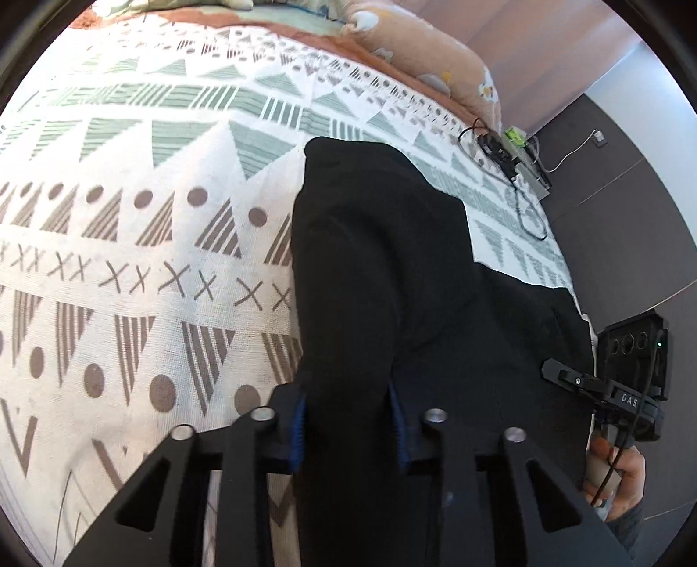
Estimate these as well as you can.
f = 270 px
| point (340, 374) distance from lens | 11 cm |
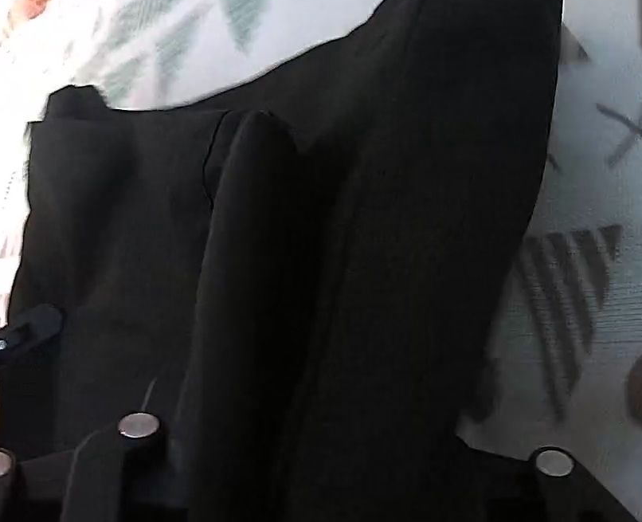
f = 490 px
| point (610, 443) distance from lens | 10 cm |
